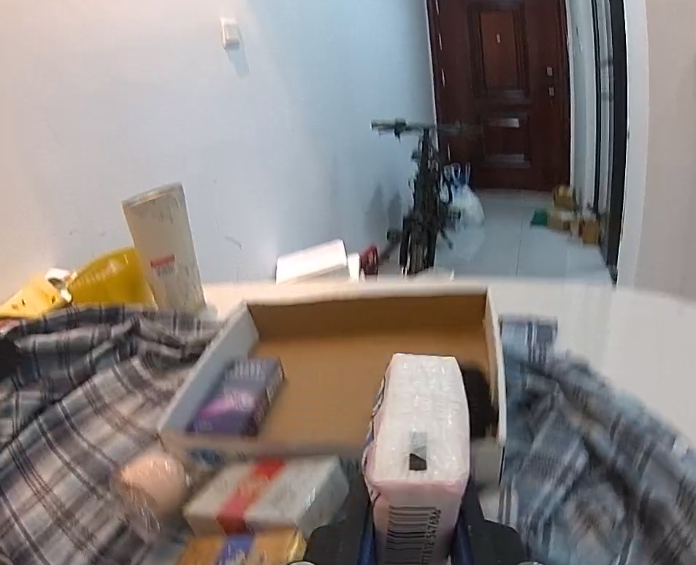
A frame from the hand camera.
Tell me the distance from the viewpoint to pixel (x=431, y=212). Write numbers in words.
two hundred fifty-two centimetres

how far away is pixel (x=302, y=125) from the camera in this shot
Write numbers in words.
one hundred seventy-seven centimetres

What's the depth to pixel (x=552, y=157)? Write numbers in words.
three hundred sixty-three centimetres

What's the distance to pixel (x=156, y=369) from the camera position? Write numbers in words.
forty-five centimetres

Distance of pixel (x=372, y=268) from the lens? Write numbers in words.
one hundred eighty-seven centimetres

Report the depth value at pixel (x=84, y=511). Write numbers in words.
twenty-seven centimetres

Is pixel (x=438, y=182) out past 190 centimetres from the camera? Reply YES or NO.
YES

